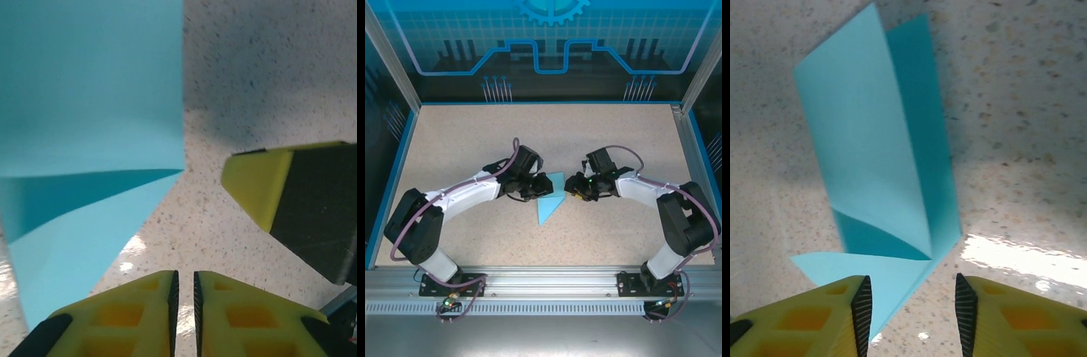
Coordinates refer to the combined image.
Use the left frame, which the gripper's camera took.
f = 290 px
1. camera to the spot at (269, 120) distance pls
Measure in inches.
roughly 9.9 inches
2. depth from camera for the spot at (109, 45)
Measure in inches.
roughly 6.3 inches
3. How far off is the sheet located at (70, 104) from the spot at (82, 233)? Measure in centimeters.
roughly 7.5 centimeters
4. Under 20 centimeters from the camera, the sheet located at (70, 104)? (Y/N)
Y
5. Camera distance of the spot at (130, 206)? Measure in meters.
roughly 0.188 meters
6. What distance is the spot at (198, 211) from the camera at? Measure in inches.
roughly 8.8 inches
